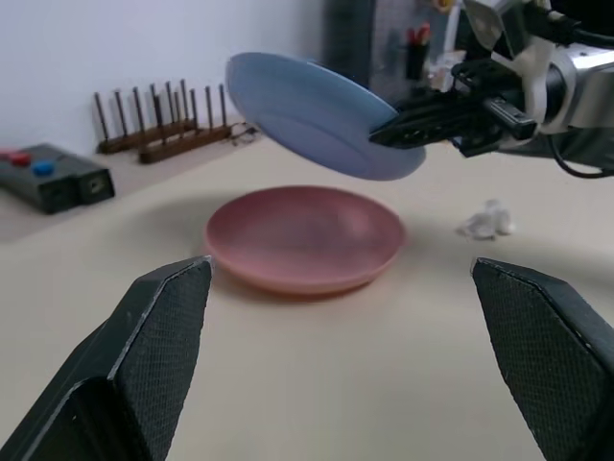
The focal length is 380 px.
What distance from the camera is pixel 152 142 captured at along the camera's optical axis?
691 mm

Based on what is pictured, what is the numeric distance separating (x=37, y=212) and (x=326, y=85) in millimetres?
383

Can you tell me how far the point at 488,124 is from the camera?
26.4 cm

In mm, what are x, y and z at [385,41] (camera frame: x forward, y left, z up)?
(1127, -230, 577)

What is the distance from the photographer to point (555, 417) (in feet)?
0.224

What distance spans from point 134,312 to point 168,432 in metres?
0.024

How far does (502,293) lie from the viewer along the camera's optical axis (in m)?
0.086

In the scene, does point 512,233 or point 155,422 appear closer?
point 155,422

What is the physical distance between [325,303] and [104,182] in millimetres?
339

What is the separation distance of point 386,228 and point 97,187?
1.149ft

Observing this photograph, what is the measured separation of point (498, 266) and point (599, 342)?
0.095ft

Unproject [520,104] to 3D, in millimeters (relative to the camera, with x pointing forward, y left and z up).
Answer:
(260, -147, 90)

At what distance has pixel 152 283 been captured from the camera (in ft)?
0.246

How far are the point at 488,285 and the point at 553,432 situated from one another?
3.3 centimetres

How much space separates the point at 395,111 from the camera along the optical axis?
0.272 metres

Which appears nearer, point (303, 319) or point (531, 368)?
point (531, 368)

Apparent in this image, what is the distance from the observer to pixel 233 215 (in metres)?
0.390

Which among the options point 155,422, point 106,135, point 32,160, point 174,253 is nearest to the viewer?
point 155,422

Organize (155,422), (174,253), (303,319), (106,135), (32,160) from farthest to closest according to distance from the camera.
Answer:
(106,135) → (32,160) → (174,253) → (303,319) → (155,422)

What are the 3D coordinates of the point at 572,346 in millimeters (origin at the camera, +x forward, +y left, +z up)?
(64, -45, -19)

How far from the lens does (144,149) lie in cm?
60.1

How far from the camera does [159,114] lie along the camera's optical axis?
69.4 cm

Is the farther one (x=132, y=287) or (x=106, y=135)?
(x=106, y=135)
